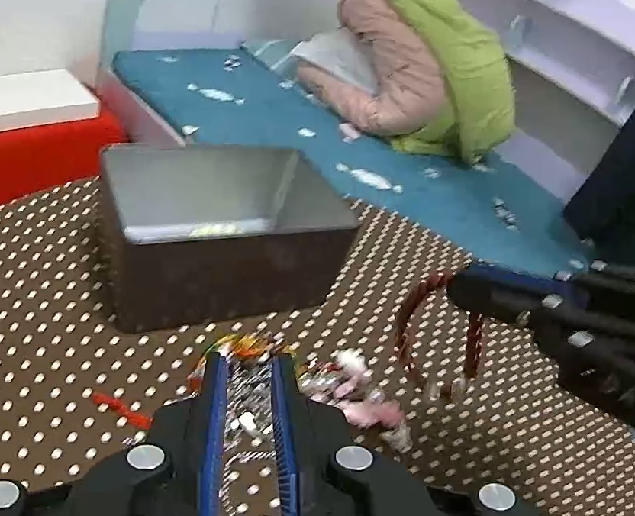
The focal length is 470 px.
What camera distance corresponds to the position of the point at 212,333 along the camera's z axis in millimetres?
268

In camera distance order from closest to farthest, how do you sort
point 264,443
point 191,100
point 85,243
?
point 264,443
point 85,243
point 191,100

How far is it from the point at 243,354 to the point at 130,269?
7.6 centimetres

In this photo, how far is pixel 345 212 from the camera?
29.5 cm

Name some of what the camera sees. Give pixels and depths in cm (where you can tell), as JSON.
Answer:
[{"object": "bracelet", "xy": [412, 326]}, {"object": "blue bed", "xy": [398, 162], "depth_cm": 130.8}, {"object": "open grey tin box", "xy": [215, 230]}]

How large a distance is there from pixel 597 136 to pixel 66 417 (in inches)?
68.13

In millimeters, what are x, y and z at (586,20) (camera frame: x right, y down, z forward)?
(993, -819, 1312)

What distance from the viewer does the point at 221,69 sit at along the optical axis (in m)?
1.446

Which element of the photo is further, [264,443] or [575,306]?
[264,443]

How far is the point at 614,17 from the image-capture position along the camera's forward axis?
4.075 ft

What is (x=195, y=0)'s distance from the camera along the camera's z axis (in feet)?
4.576

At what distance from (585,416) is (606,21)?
61.59 inches

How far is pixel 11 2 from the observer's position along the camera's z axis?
98.2 cm

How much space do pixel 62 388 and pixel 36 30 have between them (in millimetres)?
1361

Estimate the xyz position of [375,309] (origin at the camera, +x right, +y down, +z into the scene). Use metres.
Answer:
(0.042, 0.037, 0.336)

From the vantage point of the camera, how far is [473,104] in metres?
1.310

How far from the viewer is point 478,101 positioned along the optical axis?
1312 millimetres

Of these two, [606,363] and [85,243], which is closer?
[606,363]
